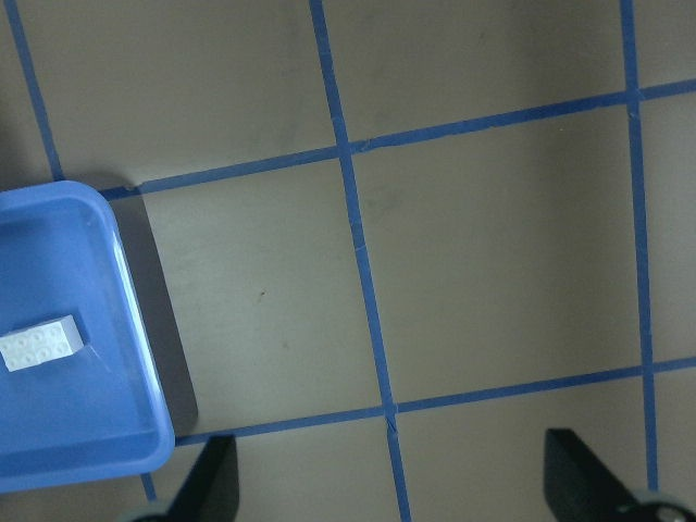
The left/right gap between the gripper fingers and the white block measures 27.1cm to the left.
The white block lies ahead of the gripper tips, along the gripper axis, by 27.7cm.
